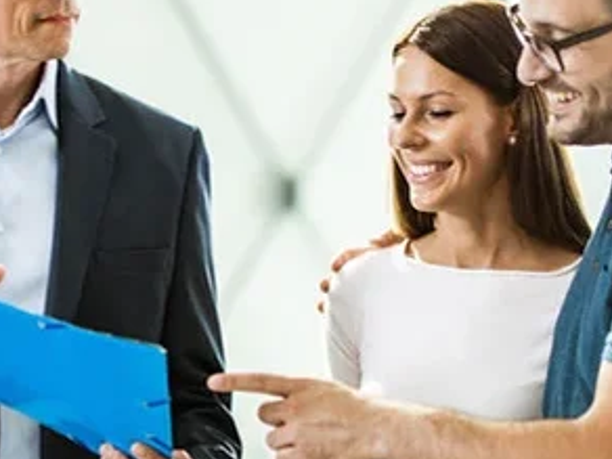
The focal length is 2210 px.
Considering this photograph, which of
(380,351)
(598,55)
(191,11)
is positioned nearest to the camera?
(598,55)

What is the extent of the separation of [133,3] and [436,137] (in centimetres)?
706

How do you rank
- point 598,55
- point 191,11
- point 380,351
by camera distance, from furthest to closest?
point 191,11 → point 380,351 → point 598,55

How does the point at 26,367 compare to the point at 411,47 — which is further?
the point at 411,47

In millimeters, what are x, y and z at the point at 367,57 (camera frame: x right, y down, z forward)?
(280, -780, 10034)

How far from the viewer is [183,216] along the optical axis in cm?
253

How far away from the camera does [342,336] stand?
2553 mm

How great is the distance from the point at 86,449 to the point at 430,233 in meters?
0.49

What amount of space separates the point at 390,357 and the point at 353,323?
0.12 metres

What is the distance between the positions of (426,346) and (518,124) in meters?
0.29

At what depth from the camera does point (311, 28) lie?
9906mm

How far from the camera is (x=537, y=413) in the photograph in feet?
7.72

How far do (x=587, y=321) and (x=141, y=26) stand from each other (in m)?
7.51

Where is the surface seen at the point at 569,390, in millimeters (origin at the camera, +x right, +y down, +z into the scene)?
(247, 152, 2088)

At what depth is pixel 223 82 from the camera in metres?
9.65

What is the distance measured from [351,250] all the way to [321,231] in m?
7.25

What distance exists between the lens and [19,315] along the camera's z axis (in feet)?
6.63

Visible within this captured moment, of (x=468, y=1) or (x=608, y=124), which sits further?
(x=468, y=1)

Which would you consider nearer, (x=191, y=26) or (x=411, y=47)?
(x=411, y=47)

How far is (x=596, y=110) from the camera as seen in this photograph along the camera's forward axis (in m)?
2.10

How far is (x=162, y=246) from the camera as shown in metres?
2.48

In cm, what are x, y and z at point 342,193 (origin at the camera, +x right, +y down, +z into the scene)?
(17, -16, 1000)

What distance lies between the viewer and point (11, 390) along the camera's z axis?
212cm
